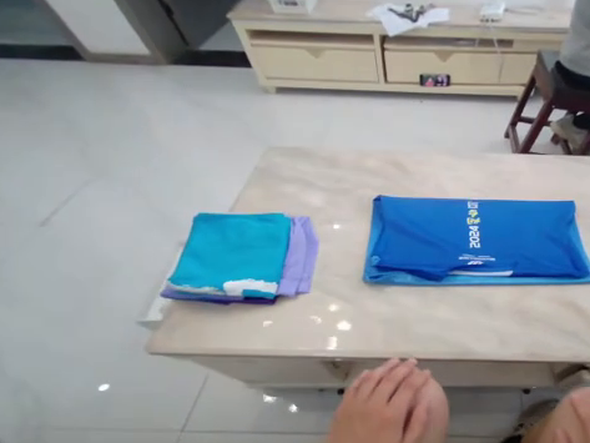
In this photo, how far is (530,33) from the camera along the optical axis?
171.4cm

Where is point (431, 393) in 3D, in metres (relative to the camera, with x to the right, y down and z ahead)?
(0.145, 0.262, 0.399)

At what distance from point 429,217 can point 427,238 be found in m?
0.074

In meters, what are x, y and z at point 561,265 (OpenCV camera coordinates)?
(0.471, 0.100, 0.597)

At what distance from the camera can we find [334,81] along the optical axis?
7.129ft

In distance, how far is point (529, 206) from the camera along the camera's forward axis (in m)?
0.755

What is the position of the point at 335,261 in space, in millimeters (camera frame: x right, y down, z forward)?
(73, 100, 764)

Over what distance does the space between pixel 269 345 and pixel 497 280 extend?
0.412 meters

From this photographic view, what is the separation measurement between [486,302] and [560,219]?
313 millimetres

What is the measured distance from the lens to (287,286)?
728 mm

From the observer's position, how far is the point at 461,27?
173.7 cm

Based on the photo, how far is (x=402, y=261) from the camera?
0.707 metres

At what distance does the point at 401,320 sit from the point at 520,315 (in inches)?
8.09

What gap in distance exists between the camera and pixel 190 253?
0.761 metres

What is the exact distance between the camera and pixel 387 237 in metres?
0.775

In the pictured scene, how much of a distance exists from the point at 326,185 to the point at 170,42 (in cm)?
236.5

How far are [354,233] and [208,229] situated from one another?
25.6 centimetres

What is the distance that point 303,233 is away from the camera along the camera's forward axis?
0.816m
